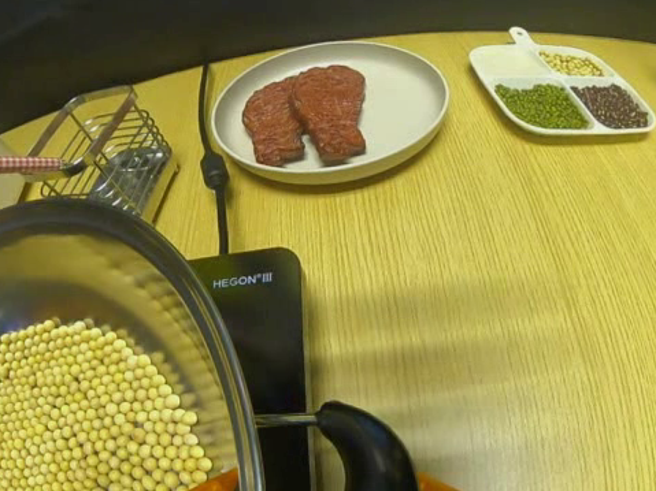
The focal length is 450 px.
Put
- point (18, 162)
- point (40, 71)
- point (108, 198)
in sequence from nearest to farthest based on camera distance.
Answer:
point (18, 162), point (108, 198), point (40, 71)

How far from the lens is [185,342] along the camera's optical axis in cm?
16.2

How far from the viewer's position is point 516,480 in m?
0.191

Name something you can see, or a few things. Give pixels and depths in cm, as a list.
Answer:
- divided dish (563, 82): 35.3 cm
- induction cooktop (254, 327): 21.8 cm

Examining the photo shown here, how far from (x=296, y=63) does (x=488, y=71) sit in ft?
0.625

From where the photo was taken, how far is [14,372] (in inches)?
7.28

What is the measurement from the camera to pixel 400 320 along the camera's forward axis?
0.867 feet

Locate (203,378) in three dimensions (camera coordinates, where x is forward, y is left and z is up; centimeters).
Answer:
(16.1, 4.9, -5.9)

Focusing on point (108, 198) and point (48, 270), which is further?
point (108, 198)

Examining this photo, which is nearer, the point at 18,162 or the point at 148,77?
the point at 18,162

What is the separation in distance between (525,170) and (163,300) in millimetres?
286

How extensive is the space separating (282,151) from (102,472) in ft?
0.926

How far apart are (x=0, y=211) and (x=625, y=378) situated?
1.180ft

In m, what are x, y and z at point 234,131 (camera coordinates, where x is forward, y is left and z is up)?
(0.371, 0.080, 0.115)

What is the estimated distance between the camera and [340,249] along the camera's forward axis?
0.996 ft

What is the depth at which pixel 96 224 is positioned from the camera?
15.8cm

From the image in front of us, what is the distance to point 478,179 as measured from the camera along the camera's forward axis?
321 mm

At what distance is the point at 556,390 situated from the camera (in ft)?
0.714
